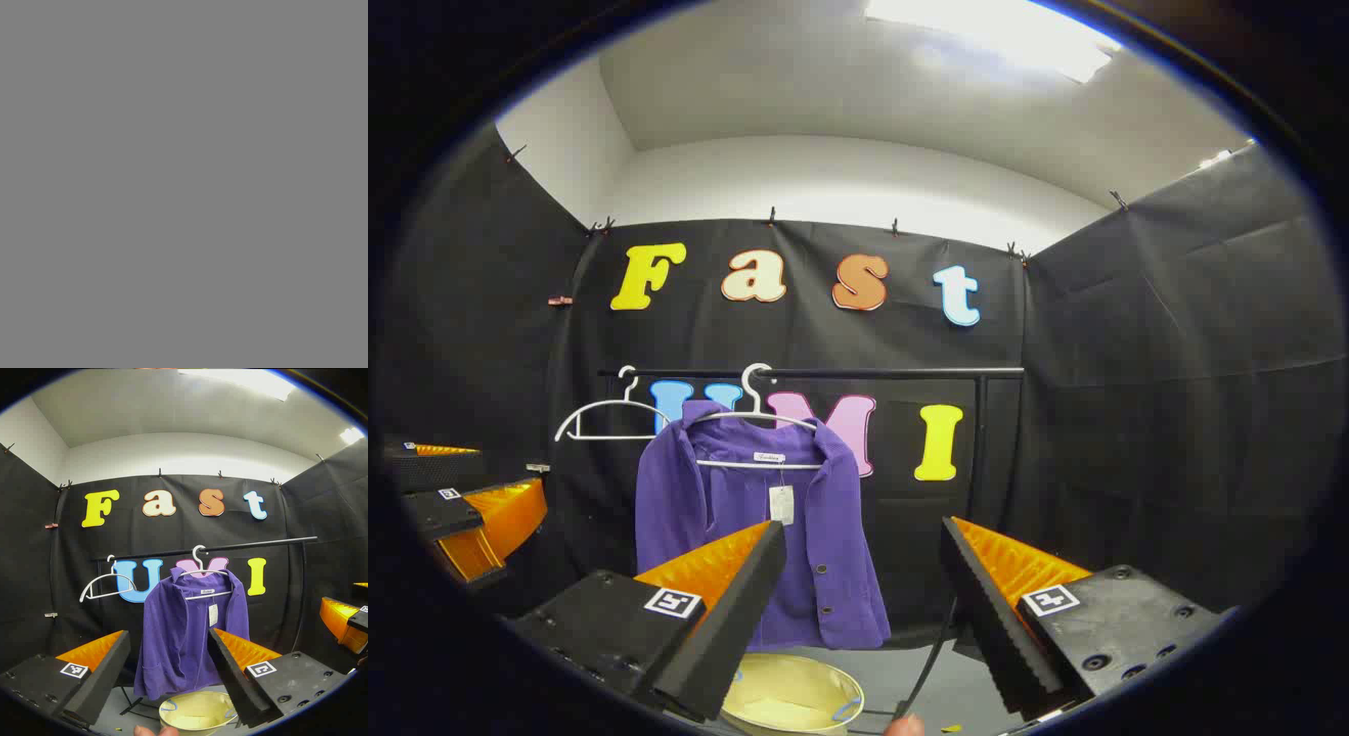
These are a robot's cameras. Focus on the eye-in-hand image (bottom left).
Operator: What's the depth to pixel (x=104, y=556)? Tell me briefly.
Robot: Pixel (x=104, y=556) has a depth from the camera of 100.6 centimetres.
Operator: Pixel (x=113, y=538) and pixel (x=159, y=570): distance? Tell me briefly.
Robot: The distance of pixel (x=113, y=538) from pixel (x=159, y=570) is about 40.5 centimetres.
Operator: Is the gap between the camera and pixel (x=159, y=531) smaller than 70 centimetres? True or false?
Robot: false
